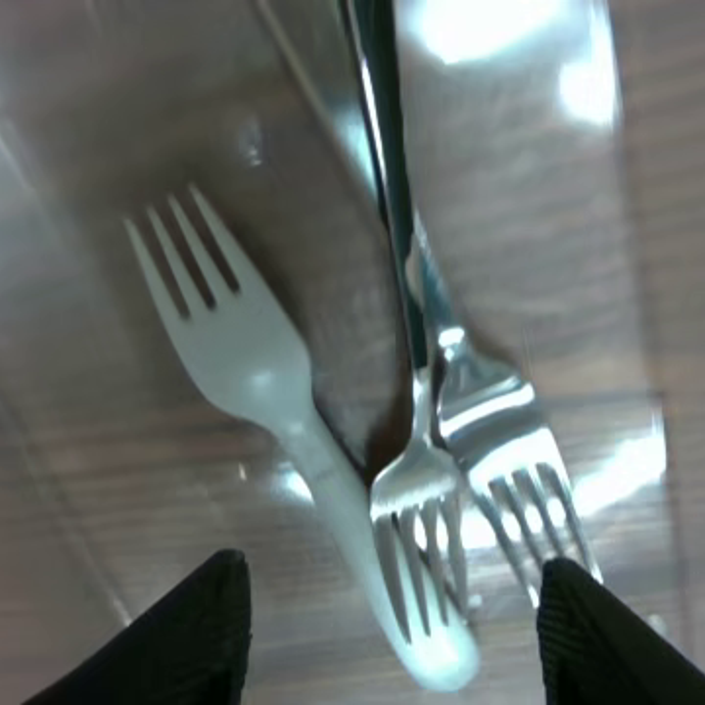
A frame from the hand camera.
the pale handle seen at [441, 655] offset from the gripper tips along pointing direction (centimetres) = 6.3
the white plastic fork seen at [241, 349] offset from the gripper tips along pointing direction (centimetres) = 7.0
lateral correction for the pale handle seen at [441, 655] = right
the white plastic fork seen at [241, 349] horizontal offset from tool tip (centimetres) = 3.7 left
